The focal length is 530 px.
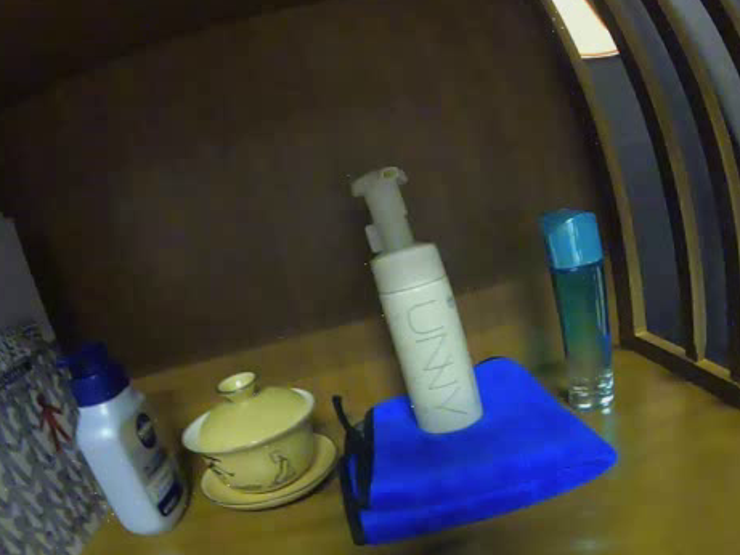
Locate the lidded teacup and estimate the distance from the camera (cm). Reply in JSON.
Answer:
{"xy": [257, 435], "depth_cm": 25.6}

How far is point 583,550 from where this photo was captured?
0.186m

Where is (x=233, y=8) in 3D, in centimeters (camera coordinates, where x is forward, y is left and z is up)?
(31.5, 8.2, 22.0)

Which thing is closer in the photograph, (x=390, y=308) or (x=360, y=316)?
(x=390, y=308)

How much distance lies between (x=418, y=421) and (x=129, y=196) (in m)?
0.262

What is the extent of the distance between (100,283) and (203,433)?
0.538 ft

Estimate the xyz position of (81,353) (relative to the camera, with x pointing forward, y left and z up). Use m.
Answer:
(0.252, 0.156, -0.044)

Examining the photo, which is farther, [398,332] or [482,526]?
[398,332]

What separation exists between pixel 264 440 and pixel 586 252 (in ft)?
0.718

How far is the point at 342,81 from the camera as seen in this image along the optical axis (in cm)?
34.8

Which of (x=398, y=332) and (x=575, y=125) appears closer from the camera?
(x=398, y=332)

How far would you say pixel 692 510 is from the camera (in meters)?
0.190

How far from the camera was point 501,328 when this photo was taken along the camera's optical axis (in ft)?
1.268

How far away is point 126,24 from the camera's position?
0.933 ft

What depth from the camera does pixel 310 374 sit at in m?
0.374

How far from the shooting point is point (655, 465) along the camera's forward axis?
0.233 m

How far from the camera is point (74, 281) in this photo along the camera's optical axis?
0.347m

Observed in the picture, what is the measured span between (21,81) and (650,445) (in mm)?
486
